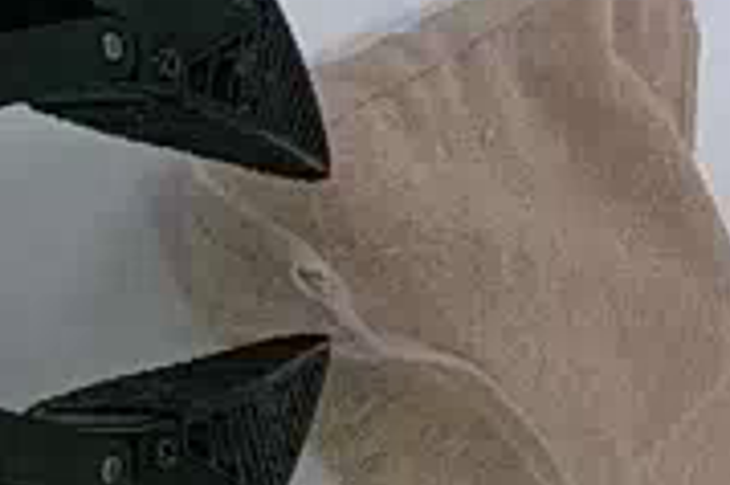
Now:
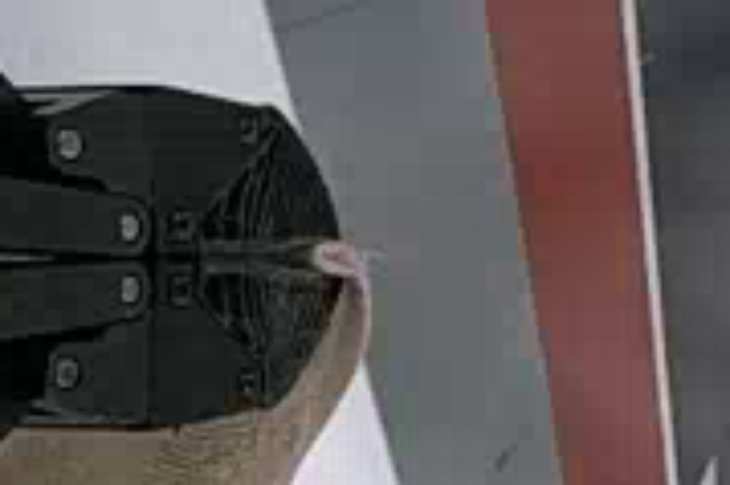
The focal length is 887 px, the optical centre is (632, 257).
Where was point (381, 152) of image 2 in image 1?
hidden
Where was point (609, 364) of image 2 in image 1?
out of view
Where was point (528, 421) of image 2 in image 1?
out of view
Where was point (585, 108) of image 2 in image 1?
out of view
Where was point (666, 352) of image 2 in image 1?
out of view
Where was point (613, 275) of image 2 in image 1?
out of view
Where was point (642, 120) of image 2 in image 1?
out of view
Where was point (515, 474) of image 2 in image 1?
out of view
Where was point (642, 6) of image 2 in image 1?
out of view
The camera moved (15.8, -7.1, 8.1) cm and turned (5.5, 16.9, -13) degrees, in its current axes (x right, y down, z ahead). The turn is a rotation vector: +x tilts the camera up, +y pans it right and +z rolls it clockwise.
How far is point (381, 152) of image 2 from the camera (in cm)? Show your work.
Same point in image 1: hidden, so can't triangulate
Estimated depth ~ 179.4 cm
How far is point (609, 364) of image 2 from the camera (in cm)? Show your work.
Same point in image 1: out of view, so can't triangulate
Estimated depth ~ 305.0 cm
